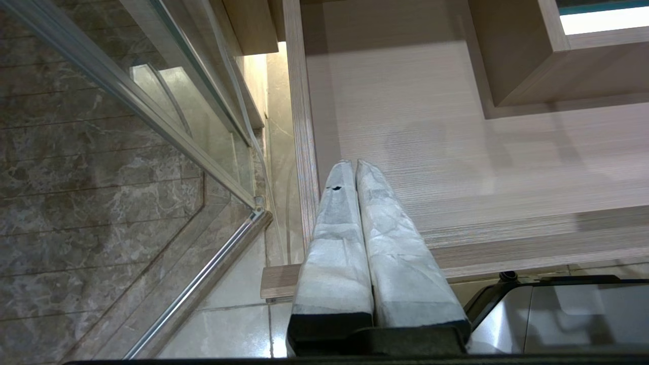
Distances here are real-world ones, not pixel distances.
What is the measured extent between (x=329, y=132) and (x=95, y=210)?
0.495 metres

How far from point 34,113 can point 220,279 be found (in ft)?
1.732

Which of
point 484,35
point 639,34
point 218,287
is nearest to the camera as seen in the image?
point 639,34

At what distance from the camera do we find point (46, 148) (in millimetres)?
666

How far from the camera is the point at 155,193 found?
639mm

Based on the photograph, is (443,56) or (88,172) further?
(88,172)

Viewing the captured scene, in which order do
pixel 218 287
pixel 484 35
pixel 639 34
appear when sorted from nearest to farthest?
pixel 639 34
pixel 484 35
pixel 218 287

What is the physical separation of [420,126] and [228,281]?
432 millimetres

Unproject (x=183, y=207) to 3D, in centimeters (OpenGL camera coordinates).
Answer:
(-26.4, -3.4, -63.3)

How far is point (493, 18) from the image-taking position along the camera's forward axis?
0.405m

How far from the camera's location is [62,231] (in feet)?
2.023

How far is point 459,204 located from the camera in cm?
40.9

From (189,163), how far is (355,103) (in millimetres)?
386

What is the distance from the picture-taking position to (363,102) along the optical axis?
17.22 inches

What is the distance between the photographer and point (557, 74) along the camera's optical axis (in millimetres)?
367

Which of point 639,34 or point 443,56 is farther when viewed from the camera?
point 443,56

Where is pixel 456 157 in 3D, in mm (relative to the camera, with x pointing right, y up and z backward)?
(174, 41, -423)

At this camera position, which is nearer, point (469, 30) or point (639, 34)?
point (639, 34)

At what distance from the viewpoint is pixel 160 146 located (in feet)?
2.192

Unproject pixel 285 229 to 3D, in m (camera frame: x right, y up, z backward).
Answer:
(-0.071, -0.079, -0.652)

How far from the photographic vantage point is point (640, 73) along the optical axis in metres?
0.389

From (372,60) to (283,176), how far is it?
1.029 feet

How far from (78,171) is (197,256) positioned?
1.006ft
